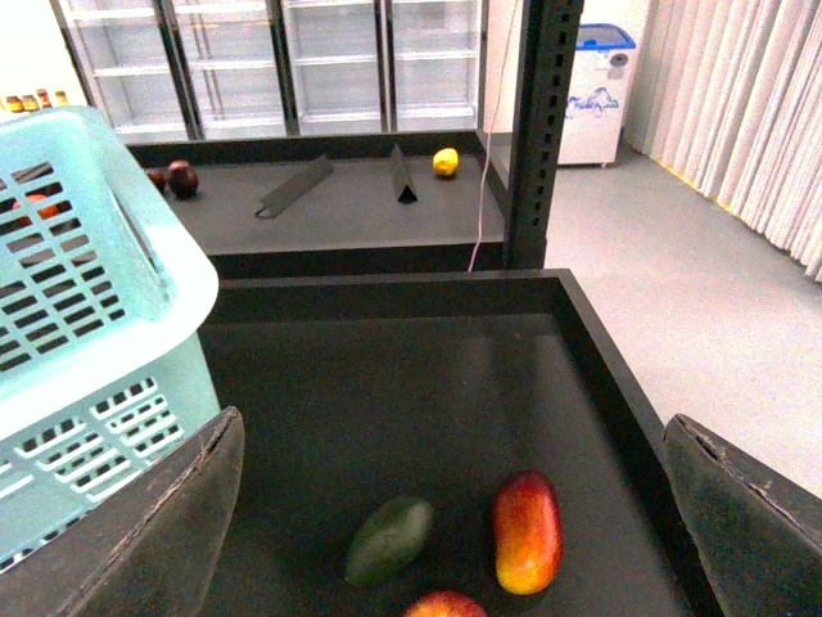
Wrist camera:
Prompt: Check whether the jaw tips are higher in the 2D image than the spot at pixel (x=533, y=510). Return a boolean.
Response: True.

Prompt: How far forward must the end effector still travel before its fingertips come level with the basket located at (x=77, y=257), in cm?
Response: 32.1 cm.

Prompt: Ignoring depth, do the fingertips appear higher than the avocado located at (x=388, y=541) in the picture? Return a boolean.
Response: True.

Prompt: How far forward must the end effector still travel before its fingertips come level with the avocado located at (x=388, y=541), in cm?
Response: 22.0 cm.

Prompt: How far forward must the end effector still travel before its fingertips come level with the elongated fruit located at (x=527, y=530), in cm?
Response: 22.8 cm.

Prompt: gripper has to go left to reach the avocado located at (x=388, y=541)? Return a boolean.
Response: True

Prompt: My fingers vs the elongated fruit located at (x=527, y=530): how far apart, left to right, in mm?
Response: 97 mm to the right.

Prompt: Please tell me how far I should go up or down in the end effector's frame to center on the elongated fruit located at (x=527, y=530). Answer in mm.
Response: 332 mm down.

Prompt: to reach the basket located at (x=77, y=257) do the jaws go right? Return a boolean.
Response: False

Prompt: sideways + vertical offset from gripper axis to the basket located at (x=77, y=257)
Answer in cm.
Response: 29.3 cm to the left, then 10.4 cm down.

